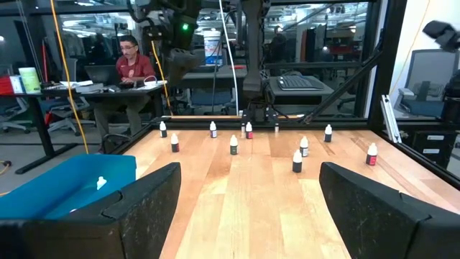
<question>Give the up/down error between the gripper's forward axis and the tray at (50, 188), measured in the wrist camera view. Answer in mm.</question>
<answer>163 down</answer>
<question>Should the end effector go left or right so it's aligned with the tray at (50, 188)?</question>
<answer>left</answer>
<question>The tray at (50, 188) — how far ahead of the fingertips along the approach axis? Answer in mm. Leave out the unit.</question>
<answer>228</answer>
